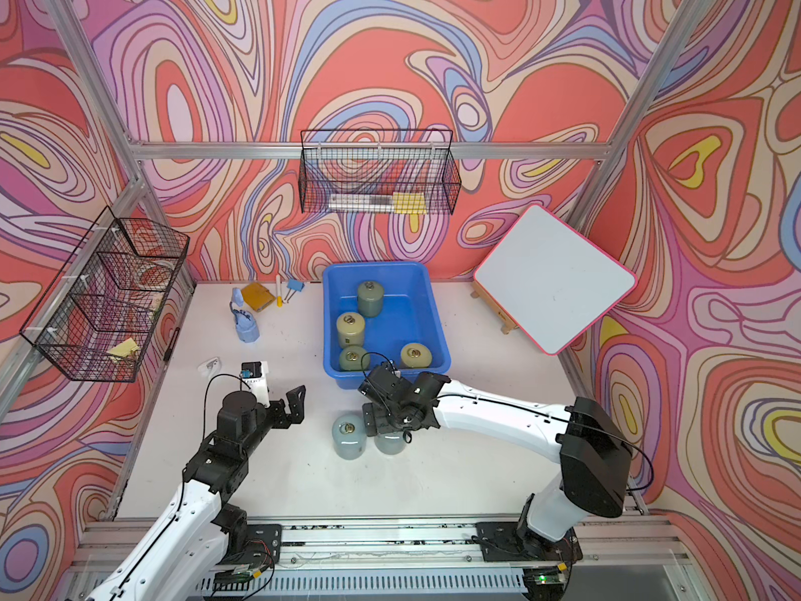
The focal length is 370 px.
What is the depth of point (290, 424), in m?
0.735
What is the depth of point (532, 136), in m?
0.912
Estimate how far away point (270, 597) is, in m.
0.699
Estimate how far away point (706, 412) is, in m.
0.685
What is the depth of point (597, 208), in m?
0.992
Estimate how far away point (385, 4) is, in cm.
73.1
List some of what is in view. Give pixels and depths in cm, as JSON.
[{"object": "wooden board easel", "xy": [508, 325], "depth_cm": 106.8}, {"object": "blue spray bottle", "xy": [246, 327], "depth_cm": 102.3}, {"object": "white board pink frame", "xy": [547, 291], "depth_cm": 98.8}, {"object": "yellow sponge in basket", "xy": [127, 346], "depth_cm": 72.4}, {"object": "amber square block", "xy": [258, 297], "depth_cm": 116.8}, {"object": "dark green tea canister", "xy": [371, 293], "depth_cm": 108.6}]
